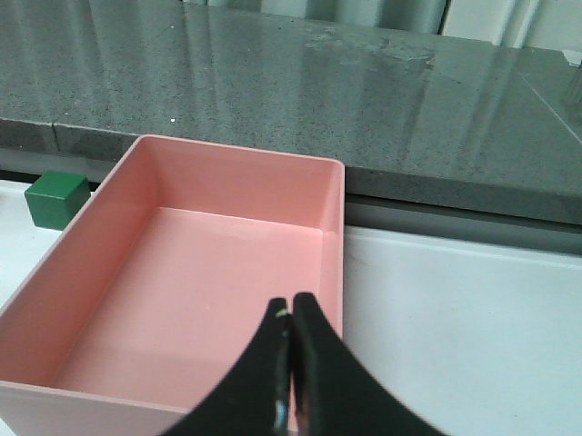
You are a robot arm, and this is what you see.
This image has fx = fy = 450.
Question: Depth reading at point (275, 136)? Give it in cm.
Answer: Approx. 56.8 centimetres.

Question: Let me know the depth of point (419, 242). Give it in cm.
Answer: Approx. 57.2 centimetres.

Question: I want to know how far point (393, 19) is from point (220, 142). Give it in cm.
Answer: Approx. 73.0 centimetres.

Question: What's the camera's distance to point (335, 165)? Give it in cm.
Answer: Approx. 51.3 centimetres.

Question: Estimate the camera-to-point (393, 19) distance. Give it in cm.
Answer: Approx. 107.6 centimetres.

